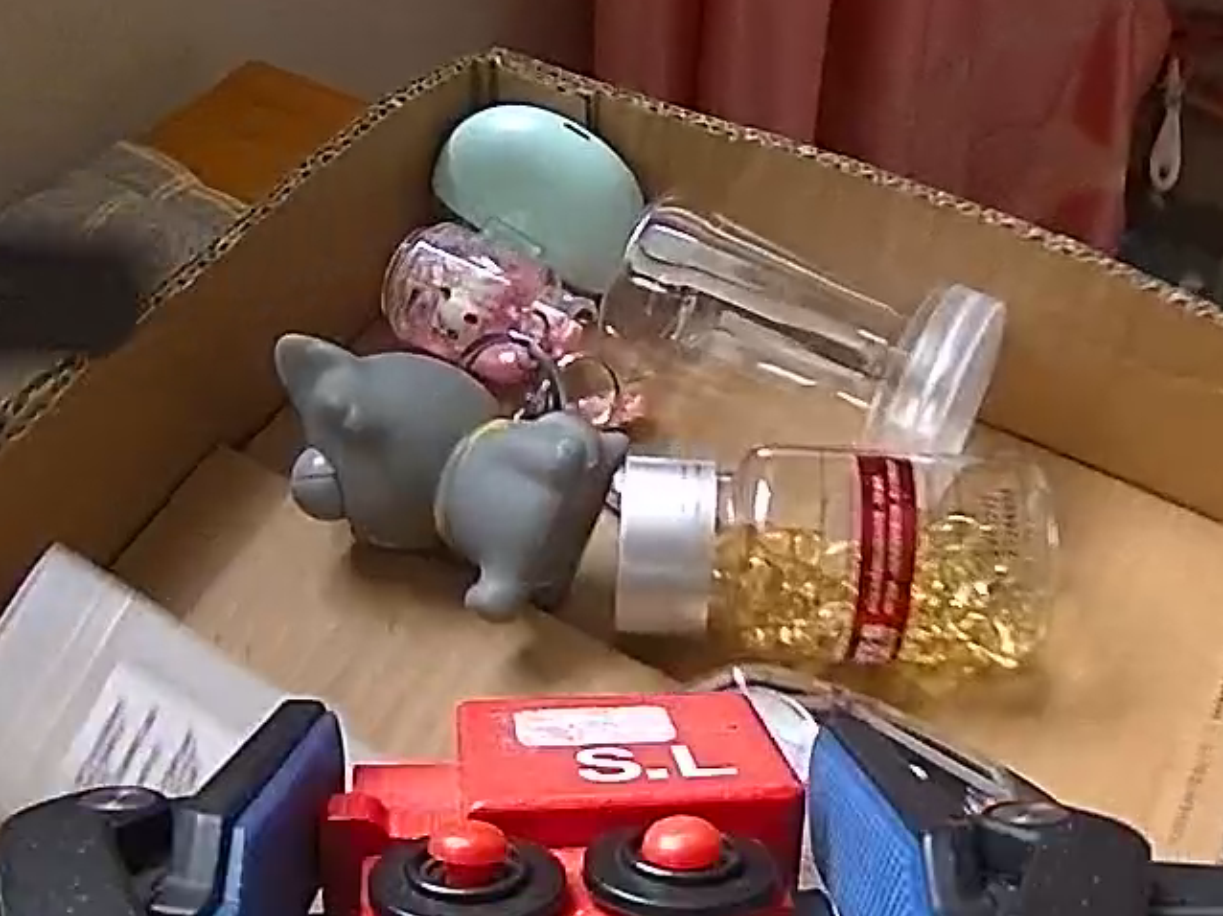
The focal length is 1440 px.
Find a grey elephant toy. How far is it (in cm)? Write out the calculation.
Position in the image: (409, 451)
Endpoints: (299, 418), (587, 539)
Size in pixels = √((587 − 299)² + (539 − 418)²) = 312 px
Physical size ≈ 6.8 cm
Depth = focal length × physical size / size in pixels = 1440 × 6.8 / 312 = 31.4 cm
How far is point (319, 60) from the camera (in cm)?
58.7
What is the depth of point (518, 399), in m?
0.349
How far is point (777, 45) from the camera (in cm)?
65.3
